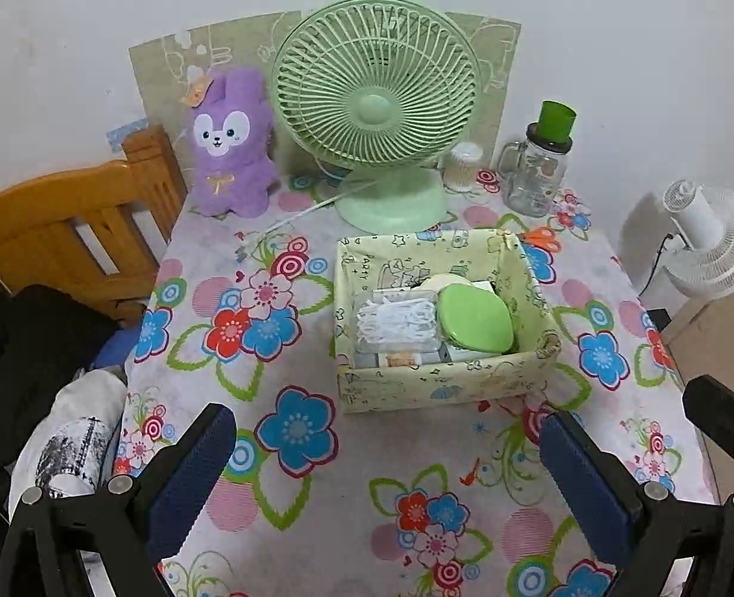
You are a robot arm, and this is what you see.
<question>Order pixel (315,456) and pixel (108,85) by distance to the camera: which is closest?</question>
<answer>pixel (315,456)</answer>
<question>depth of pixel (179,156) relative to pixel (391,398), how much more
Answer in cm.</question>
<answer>21.9</answer>
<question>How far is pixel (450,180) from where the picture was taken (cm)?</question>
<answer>57.3</answer>
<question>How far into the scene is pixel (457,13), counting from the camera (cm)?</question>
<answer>40.1</answer>
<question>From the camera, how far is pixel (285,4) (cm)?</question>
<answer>37.5</answer>
